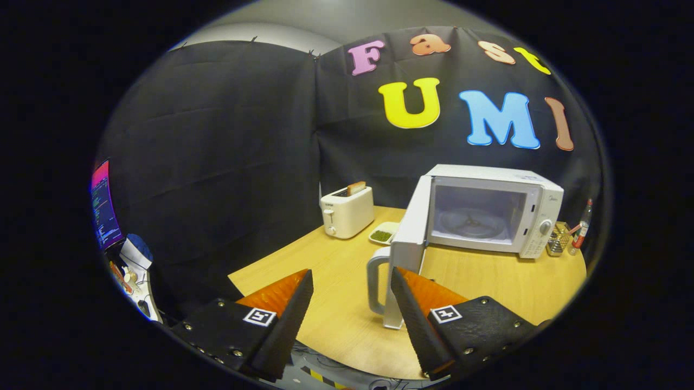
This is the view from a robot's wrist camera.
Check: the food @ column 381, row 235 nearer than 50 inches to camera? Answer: yep
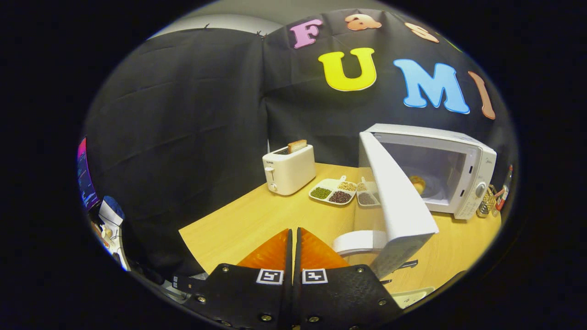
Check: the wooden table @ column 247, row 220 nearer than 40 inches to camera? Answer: yep
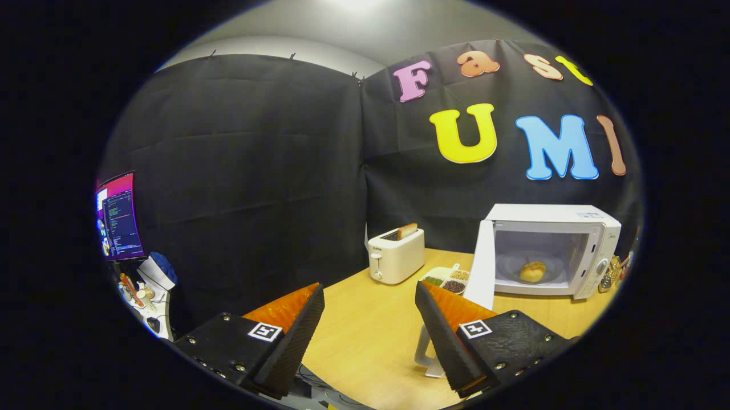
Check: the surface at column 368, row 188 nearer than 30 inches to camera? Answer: nope
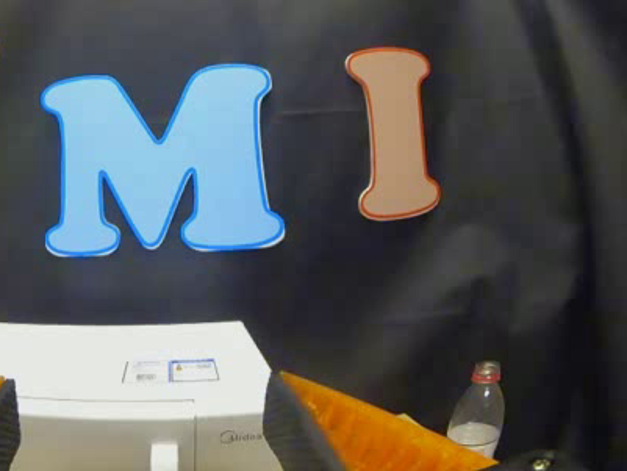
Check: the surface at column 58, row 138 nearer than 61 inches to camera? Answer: yep
